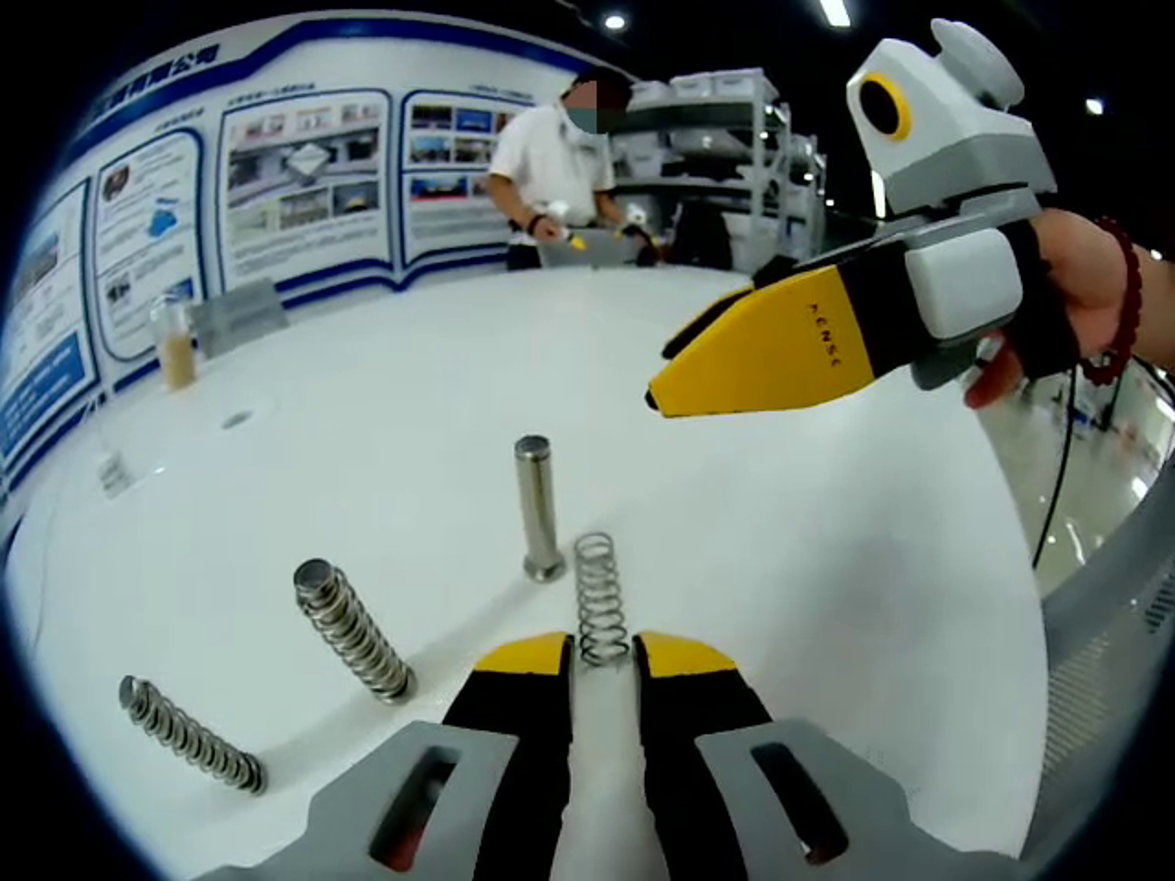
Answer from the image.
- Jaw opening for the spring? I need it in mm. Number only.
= 17
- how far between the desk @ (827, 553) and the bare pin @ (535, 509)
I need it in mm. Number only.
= 132
